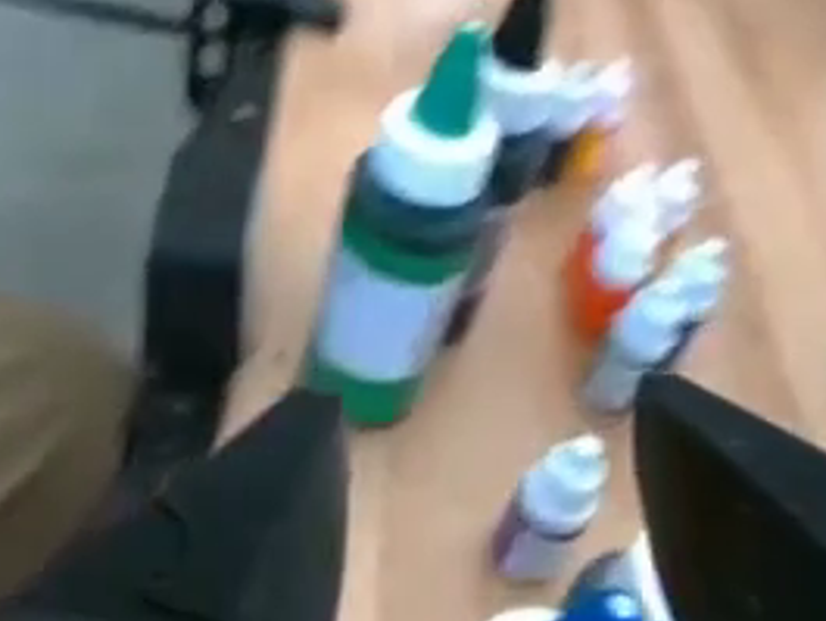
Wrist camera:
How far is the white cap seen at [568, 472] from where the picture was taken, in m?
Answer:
0.237 m
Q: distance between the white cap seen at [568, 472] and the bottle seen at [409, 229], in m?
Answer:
0.068 m
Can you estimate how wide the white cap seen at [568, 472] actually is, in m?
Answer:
0.019 m
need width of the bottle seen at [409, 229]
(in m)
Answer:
0.032 m
